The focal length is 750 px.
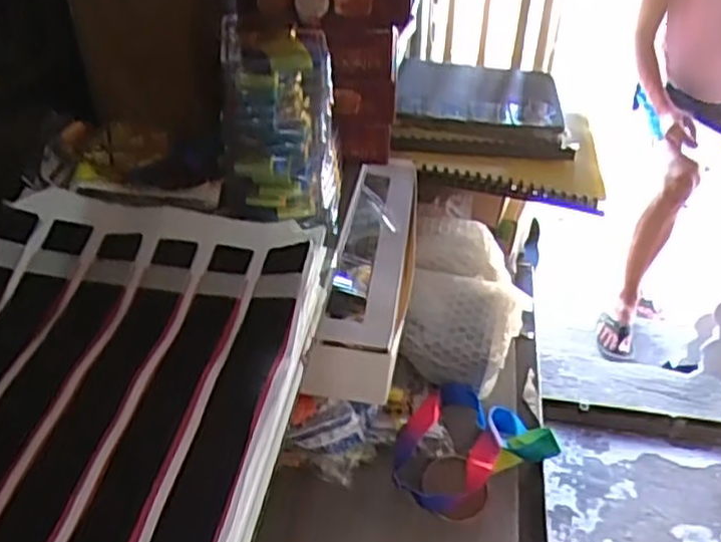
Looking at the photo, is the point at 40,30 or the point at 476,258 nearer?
the point at 40,30

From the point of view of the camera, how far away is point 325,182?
1.729 ft

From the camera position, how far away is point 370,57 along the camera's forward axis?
0.567 meters

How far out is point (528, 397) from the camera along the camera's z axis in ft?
2.741

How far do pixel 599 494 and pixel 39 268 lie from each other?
146.5 cm

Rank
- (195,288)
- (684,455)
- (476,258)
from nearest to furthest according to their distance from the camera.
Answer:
(195,288), (476,258), (684,455)

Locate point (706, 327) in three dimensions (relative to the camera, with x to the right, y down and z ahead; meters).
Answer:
(0.892, 0.146, 1.934)

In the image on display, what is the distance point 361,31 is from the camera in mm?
559

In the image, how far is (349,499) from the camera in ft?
2.214

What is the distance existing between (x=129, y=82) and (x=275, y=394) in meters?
0.307

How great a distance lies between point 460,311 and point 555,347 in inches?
52.79

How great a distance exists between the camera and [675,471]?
5.595 feet

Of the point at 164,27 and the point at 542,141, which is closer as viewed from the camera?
the point at 164,27

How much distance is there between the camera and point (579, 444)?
69.09 inches

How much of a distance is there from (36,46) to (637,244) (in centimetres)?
181.6

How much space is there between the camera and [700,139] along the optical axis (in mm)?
2030

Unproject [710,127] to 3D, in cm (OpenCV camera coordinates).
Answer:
(95.2, -38.8, 205.1)

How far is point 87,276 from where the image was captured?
1.479 feet

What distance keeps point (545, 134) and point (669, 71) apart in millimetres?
1365

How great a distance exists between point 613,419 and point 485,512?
4.015 feet

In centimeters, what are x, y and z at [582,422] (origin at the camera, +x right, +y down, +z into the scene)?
(53.2, 36.2, 179.8)

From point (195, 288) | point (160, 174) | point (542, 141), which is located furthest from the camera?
point (542, 141)

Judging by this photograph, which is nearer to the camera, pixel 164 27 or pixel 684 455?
pixel 164 27
